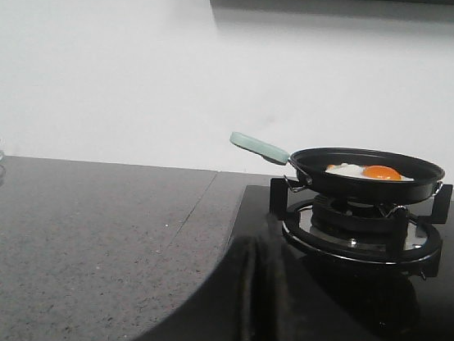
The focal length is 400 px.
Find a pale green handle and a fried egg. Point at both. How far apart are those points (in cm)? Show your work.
Pale green handle: at (274, 154), depth ≈ 39.4 cm
Fried egg: at (377, 172), depth ≈ 45.9 cm
Offset across the image ≈ 12.0 cm
Depth offset = 45.9 − 39.4 = 6.5 cm
Straight-line distance = √(offset across the image² + depth offset²) = √(12.0² + 6.5²) = 13.6 cm
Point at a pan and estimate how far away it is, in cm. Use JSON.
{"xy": [319, 157], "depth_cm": 51.1}
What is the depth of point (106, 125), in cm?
74.8
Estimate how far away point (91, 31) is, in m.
0.70
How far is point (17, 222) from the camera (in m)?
0.46
